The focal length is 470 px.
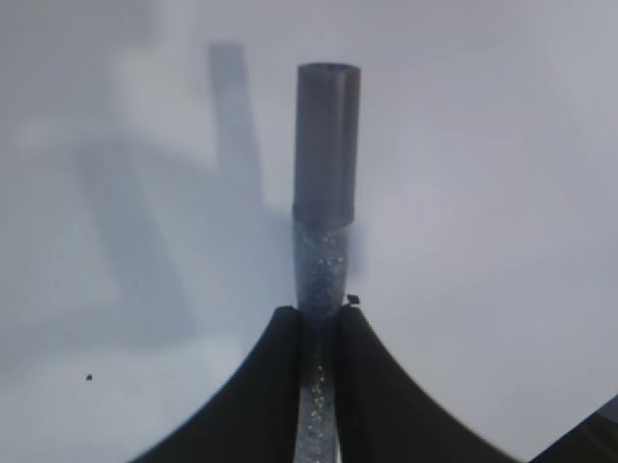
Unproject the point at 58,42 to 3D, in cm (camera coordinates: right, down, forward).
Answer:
(-8.0, -5.5, 15.2)

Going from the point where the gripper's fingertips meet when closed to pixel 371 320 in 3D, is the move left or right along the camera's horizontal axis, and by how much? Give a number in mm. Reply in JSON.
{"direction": "right", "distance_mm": 21}

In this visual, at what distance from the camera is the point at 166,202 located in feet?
0.536

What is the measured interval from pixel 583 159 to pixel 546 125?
0.067 feet

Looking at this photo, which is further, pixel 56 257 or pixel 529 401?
pixel 529 401

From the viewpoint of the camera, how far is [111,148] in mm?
159

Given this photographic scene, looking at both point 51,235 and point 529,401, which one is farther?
point 529,401

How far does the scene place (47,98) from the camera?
0.154 m

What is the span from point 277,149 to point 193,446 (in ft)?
0.376

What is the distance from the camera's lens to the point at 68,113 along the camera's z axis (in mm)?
156

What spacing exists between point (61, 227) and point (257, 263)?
67 mm

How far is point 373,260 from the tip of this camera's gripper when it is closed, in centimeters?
6.0

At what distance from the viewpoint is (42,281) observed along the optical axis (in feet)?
0.534

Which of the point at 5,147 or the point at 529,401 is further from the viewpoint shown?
the point at 529,401

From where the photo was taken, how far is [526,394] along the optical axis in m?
0.192

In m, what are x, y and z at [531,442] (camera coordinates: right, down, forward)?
(0.091, 0.093, 0.196)

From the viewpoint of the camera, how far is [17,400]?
16.8 cm

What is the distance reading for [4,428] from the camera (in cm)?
16.9

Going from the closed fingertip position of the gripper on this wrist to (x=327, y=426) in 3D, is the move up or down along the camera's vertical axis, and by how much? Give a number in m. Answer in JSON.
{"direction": "down", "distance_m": 0.022}

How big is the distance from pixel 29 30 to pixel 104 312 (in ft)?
0.311

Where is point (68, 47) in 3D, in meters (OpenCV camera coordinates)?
(-0.077, -0.053, 0.152)

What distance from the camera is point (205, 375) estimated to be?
17.5cm

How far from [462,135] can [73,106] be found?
0.435 feet

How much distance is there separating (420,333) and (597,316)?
0.072 meters

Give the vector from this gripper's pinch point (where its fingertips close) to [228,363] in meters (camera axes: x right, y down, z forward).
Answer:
(-0.032, 0.023, 0.054)
